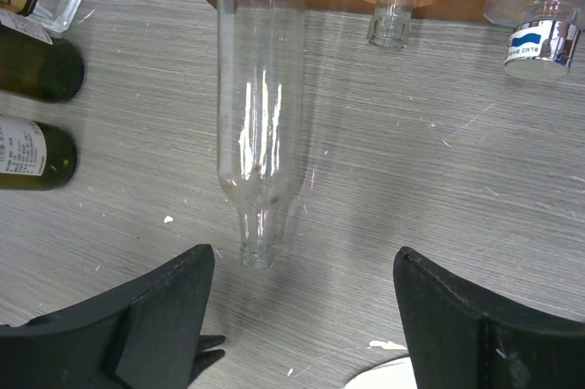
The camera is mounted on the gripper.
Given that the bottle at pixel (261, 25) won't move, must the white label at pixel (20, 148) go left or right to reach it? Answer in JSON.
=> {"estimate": "right"}
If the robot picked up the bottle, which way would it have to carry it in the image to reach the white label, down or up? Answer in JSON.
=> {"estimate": "down"}
